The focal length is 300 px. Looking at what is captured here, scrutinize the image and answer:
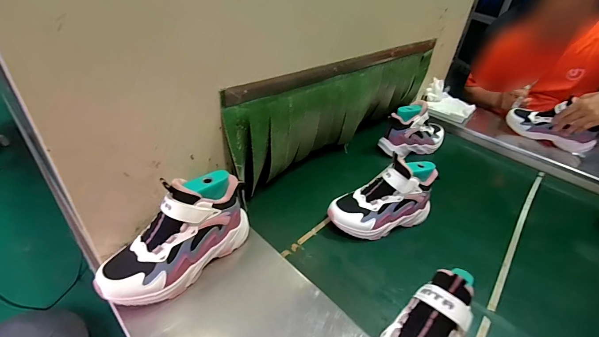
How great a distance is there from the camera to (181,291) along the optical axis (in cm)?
43.9

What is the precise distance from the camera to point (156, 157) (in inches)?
16.88

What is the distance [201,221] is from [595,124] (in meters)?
1.02

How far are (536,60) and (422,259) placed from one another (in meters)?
1.02

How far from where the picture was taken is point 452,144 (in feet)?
3.31

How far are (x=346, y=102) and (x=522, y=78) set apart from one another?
89.5 cm

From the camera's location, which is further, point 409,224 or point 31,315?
point 31,315

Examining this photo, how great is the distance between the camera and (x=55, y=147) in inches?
13.43

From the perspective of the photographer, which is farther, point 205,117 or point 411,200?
point 411,200

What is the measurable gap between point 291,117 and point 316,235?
0.24 meters

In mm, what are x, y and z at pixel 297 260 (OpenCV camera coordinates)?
(-3, 167, 541)

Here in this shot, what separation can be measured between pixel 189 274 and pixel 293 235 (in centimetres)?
20.8

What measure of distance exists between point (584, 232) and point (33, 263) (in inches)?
78.22

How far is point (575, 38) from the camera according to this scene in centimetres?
100.3

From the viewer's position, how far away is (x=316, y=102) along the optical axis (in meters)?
0.65

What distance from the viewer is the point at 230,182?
475 mm

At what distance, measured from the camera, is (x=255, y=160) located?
1.877ft

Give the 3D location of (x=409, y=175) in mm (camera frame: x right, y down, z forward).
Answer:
(210, 14, 570)

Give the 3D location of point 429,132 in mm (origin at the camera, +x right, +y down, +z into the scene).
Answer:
(378, -106, 868)

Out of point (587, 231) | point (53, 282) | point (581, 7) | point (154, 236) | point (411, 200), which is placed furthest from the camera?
point (53, 282)

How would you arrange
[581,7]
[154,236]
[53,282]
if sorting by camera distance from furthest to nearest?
1. [53,282]
2. [581,7]
3. [154,236]

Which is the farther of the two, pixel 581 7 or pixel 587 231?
pixel 581 7

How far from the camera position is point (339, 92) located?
683 millimetres
